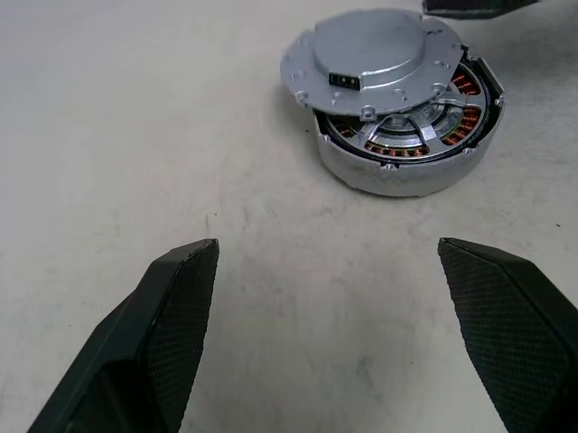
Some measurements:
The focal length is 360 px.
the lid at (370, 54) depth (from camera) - 156 mm
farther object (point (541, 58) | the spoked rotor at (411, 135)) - point (541, 58)
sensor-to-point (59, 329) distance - 159 mm
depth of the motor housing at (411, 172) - 150 mm
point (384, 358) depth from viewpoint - 135 mm
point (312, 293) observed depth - 153 mm
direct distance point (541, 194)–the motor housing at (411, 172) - 66 mm
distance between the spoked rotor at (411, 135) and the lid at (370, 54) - 40 mm
